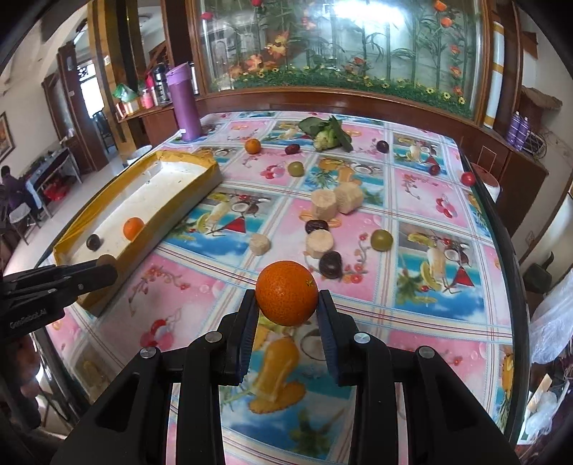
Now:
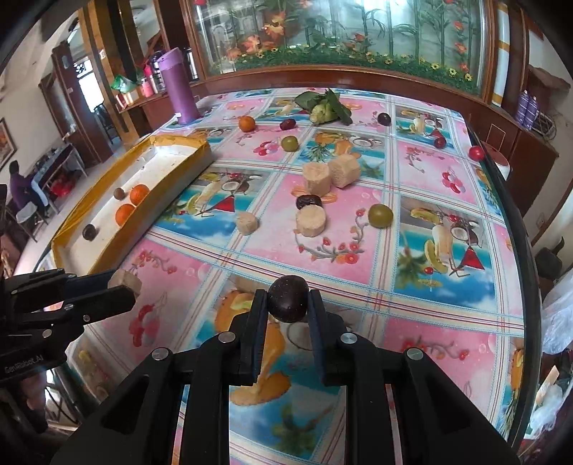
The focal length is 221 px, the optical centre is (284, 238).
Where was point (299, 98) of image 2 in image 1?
[302, 123]
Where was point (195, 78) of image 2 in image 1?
[196, 93]
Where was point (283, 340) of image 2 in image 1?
[297, 352]
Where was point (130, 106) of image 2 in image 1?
[130, 116]
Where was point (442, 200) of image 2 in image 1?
[435, 224]
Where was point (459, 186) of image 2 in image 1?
[451, 211]
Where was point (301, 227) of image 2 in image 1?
[310, 250]
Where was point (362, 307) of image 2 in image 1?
[368, 321]
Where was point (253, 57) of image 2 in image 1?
[254, 76]
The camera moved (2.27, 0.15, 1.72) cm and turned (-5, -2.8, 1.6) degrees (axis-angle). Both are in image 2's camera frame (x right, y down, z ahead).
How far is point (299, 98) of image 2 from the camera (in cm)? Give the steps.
Match in image 1: (302, 123)
Lens distortion: too large to triangulate
Estimated depth ≈ 40.2 cm
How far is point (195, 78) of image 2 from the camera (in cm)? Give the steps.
Match in image 1: (196, 93)
Lens distortion: too large to triangulate
Estimated depth ≈ 122.9 cm
